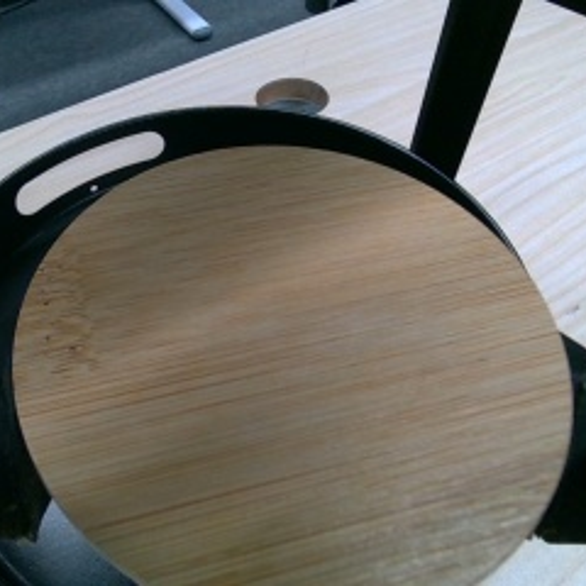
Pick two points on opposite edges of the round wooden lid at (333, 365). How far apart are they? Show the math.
True size ≈ 7.4 cm
Edge pixels: (15, 365), (565, 365)
Apparent size = 565 - 15 = 550 px
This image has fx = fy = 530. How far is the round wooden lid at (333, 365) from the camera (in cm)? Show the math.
Distance from the camera = focal length × true size / apparent size = 530 × 7.4 / 550 = 7.1 cm
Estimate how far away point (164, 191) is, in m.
0.084
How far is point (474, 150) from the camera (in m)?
0.318
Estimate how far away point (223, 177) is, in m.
0.085
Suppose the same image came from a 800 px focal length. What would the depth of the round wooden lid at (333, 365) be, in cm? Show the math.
Distance from the camera = focal length × true size / apparent size = 800 × 7.4 / 550 = 10.8 cm
